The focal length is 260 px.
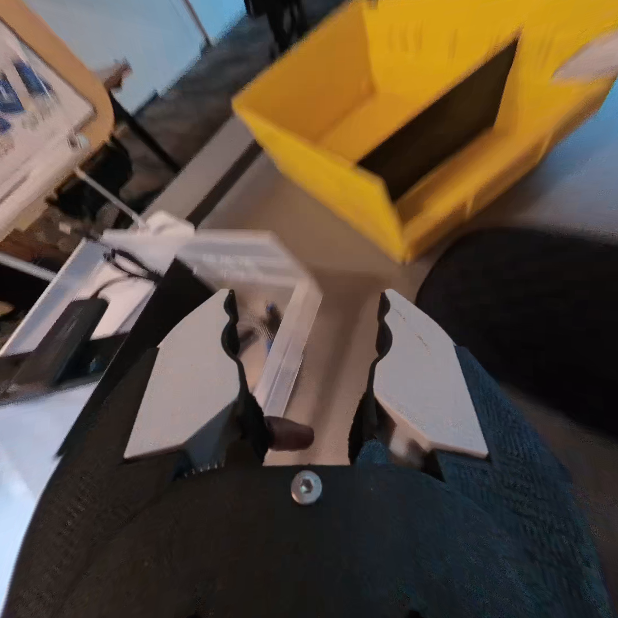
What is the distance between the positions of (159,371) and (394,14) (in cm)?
44.0

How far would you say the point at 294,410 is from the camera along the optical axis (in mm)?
226

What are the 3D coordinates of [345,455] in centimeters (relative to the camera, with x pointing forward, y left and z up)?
(19.6, -2.7, -11.1)

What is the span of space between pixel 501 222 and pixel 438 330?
7.83 inches

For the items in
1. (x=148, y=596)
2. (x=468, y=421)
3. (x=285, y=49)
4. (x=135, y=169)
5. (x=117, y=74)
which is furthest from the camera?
(x=135, y=169)

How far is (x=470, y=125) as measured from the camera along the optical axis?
25.9 centimetres

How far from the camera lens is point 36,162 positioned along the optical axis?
0.944 feet

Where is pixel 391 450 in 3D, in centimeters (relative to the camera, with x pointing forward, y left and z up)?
(7.0, -2.2, -3.8)

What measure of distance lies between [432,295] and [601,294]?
0.096 m

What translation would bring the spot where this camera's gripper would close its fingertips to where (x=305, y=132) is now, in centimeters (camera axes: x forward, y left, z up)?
(23.4, 0.4, 24.8)

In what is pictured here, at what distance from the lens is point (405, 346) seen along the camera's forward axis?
8.9 cm

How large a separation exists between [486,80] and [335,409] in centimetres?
31.7

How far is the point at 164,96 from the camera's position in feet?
11.395

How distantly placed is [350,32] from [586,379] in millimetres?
442

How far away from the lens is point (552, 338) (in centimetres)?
16.3

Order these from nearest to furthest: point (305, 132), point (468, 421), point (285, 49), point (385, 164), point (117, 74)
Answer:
point (468, 421)
point (385, 164)
point (305, 132)
point (117, 74)
point (285, 49)

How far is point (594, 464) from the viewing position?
0.146 metres

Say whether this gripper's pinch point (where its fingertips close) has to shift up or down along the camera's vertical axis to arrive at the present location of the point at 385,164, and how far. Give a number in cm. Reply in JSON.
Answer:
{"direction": "up", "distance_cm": 12.2}

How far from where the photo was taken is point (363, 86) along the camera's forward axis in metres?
0.377

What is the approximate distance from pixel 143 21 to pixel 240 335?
5.003 metres

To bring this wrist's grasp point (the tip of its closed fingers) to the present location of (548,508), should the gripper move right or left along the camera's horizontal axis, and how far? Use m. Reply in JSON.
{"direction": "right", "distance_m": 0.046}

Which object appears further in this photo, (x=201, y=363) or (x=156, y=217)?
(x=156, y=217)

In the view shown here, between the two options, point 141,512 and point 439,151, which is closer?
point 141,512

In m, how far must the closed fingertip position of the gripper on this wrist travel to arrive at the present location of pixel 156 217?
0.468

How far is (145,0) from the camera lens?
313.4 centimetres

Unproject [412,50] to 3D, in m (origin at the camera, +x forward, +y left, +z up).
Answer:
(0.306, -0.122, 0.306)
